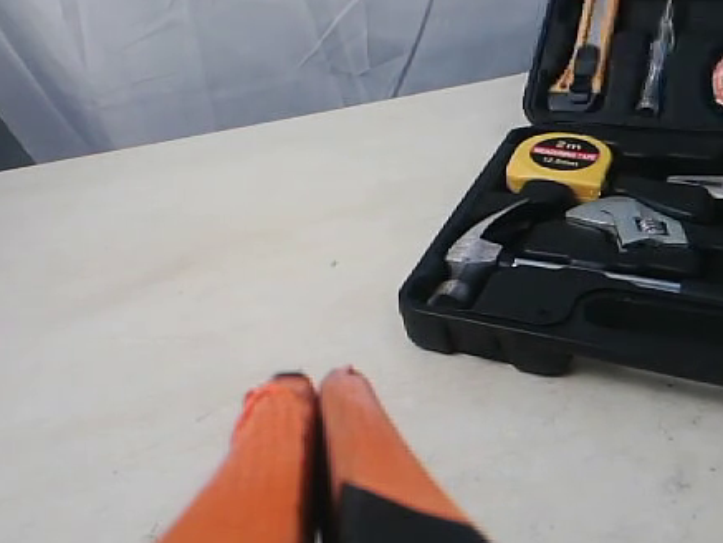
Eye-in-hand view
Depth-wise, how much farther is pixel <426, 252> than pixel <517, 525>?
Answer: 4.4 in.
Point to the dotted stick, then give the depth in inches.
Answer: Not in the image.
